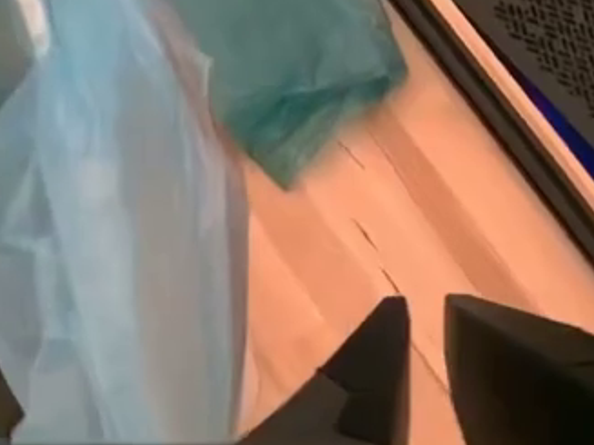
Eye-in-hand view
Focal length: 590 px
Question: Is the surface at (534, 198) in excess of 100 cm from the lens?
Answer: no

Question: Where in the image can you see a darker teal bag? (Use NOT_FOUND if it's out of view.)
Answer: (275, 11)

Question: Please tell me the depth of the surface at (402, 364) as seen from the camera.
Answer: The distance between the lens and the surface at (402, 364) is 8.5 cm.

